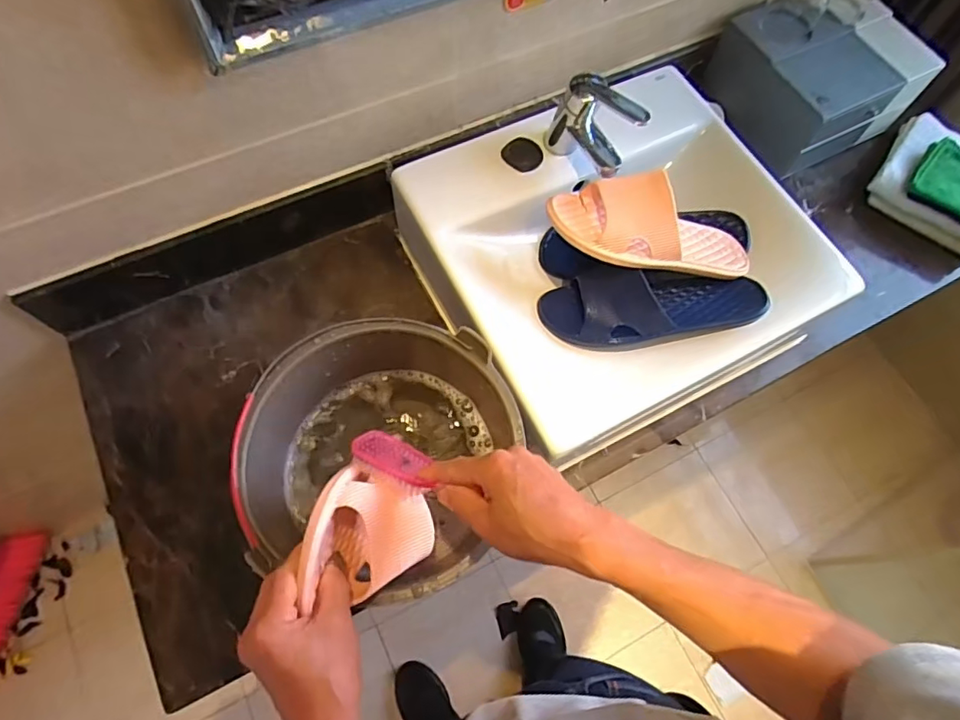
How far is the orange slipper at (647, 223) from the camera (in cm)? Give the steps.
Opposite edges: (550, 219), (740, 242)
Real size across the line of sight ≈ 22.1 cm
Size in the image = √((740 − 550)² + (242 − 219)²) = 191 px
Focal length ≈ 550 px
Depth = focal length × real size / size in the image = 550 × 22.1 / 191 = 63.6 cm
